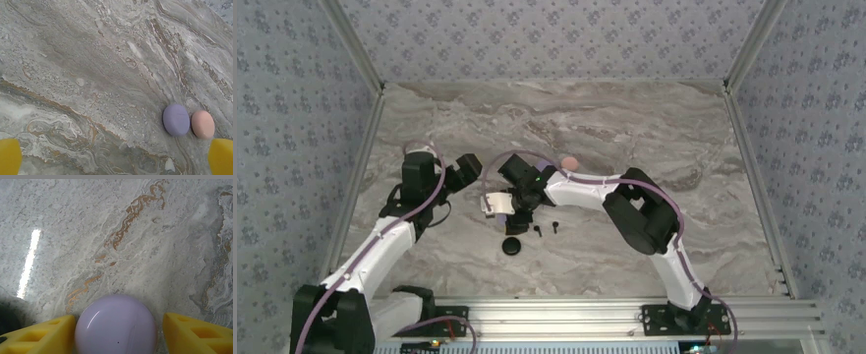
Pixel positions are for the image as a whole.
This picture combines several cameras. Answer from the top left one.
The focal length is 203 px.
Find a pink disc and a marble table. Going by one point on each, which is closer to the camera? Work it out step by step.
Pink disc: pixel (203, 124), depth ≈ 33.7 cm
Marble table: pixel (47, 27), depth ≈ 24.3 cm
Comparison: 24.3 < 33.7
Closer to the camera: marble table
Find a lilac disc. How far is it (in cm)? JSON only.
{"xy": [176, 119], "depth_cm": 30.1}
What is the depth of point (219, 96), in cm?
43.2
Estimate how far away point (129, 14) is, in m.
0.34
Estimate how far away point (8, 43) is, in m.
0.21
